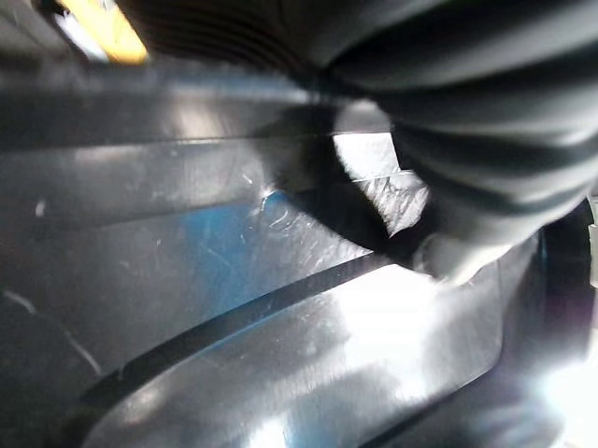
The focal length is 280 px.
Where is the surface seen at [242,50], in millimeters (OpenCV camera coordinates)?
(-24, -68, 105)

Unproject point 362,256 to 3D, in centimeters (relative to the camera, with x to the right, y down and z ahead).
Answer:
(2.3, 0.9, 11.6)

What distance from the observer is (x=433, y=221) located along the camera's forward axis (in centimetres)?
8.9

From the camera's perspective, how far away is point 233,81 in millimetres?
65

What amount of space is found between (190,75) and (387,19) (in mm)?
43

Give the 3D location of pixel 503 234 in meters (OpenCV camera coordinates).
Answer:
(0.054, 0.000, 0.078)

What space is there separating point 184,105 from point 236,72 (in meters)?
0.02

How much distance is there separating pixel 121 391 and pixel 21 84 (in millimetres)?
96

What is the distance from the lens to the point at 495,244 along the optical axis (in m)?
0.08

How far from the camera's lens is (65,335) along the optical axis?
0.09m

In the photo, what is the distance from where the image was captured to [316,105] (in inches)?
2.93

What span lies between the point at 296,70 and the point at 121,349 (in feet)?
0.34

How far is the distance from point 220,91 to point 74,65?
0.06 m

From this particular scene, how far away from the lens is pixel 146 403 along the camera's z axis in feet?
0.34

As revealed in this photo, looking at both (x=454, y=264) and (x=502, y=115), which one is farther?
(x=454, y=264)

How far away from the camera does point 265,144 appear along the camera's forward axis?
0.319 ft

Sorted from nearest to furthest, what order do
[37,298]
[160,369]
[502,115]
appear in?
1. [502,115]
2. [37,298]
3. [160,369]

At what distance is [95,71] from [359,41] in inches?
2.31

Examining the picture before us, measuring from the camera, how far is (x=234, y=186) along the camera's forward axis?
97mm

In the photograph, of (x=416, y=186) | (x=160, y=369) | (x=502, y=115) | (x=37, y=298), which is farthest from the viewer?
(x=416, y=186)

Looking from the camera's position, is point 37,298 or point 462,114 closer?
point 462,114

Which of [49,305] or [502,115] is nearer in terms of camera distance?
[502,115]

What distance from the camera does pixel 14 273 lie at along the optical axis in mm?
77
